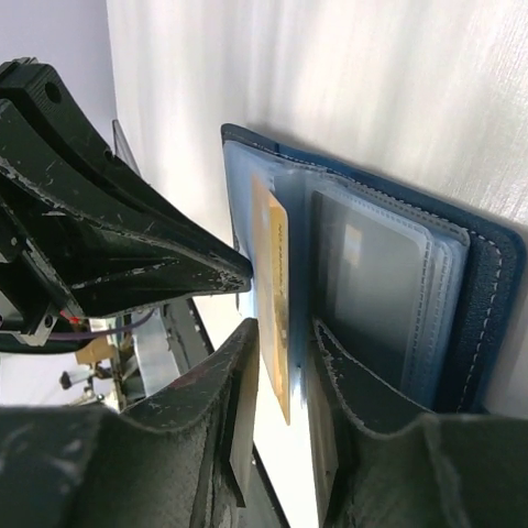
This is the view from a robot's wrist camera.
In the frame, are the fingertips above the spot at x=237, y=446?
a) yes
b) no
a
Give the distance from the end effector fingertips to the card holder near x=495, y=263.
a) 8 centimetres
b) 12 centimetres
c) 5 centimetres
a
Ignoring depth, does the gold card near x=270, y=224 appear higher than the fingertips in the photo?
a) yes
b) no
a
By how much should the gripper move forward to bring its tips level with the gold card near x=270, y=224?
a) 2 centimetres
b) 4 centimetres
a
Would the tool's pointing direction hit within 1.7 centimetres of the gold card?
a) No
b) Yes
a
